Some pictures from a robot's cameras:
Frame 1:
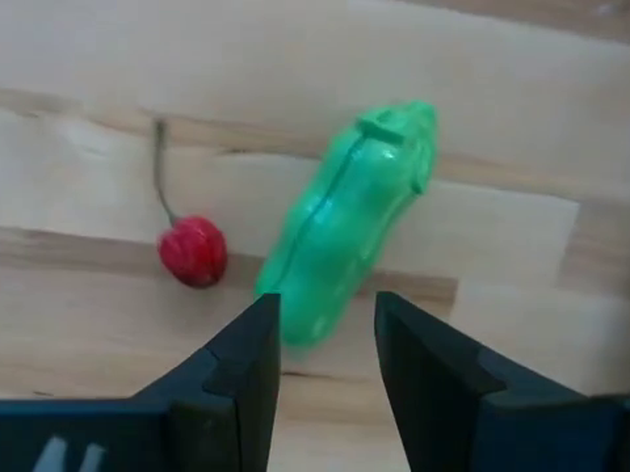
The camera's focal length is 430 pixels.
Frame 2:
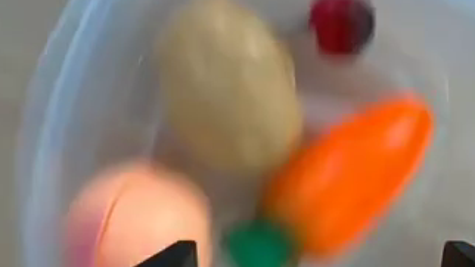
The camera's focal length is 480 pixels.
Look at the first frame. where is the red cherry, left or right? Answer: Left
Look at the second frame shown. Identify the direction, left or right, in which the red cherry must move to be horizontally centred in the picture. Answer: Left
